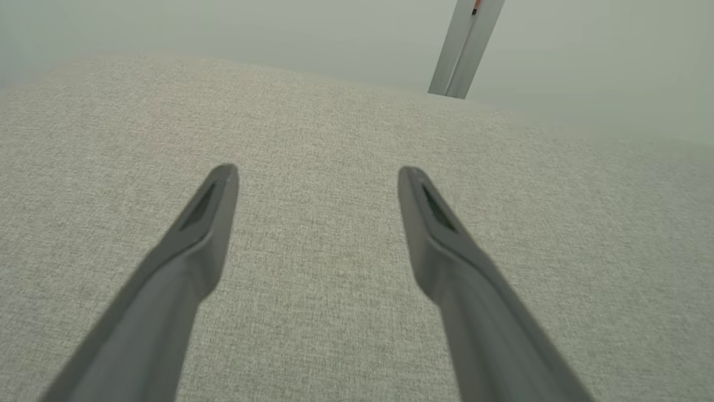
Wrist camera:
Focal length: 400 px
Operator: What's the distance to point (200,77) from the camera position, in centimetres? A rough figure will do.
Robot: From the viewpoint of this photo, point (200,77) is 38 cm away.
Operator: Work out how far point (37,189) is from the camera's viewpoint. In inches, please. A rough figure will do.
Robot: In camera coordinates, point (37,189) has a depth of 9 in.
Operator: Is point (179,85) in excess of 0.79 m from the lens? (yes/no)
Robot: no
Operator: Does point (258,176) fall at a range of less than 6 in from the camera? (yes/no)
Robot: no
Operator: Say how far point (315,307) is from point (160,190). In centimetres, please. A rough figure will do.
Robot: Measured point to point, point (315,307) and point (160,190) are 13 cm apart.
